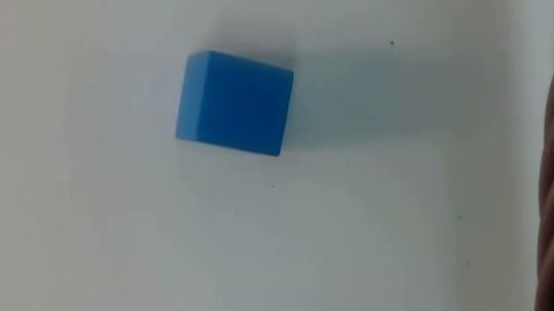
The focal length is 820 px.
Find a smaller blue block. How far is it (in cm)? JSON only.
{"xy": [235, 103], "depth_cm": 26.2}
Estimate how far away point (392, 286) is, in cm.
32.1
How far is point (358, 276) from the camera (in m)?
0.315
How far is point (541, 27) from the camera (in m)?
0.337
